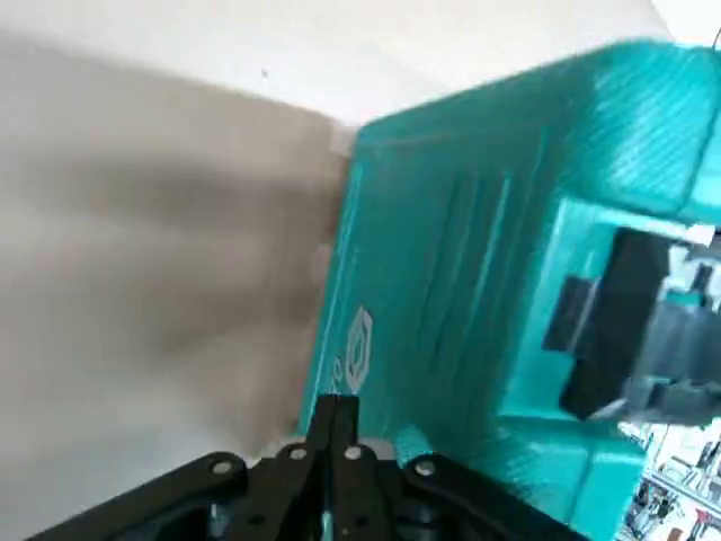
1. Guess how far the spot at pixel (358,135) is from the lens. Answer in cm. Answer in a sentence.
The spot at pixel (358,135) sits 32.4 cm from the camera.
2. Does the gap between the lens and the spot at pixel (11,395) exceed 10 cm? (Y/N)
Y
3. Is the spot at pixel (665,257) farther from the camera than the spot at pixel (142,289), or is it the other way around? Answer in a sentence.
Between the spot at pixel (665,257) and the spot at pixel (142,289), the greater distance from the camera belongs to the spot at pixel (142,289).
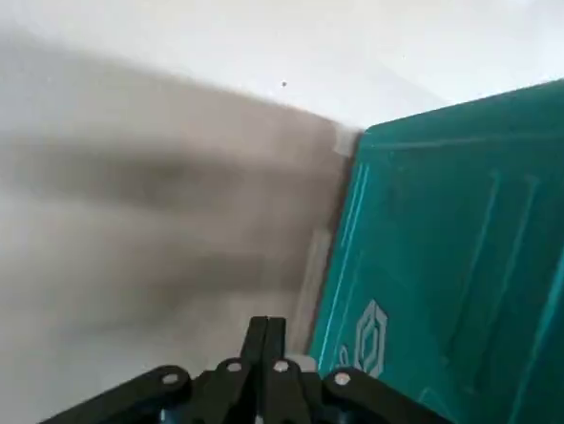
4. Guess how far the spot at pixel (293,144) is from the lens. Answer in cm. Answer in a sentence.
The spot at pixel (293,144) sits 28.2 cm from the camera.
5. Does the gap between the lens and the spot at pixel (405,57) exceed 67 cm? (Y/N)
N
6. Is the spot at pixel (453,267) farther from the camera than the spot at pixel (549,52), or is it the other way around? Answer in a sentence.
Between the spot at pixel (453,267) and the spot at pixel (549,52), the greater distance from the camera belongs to the spot at pixel (549,52).
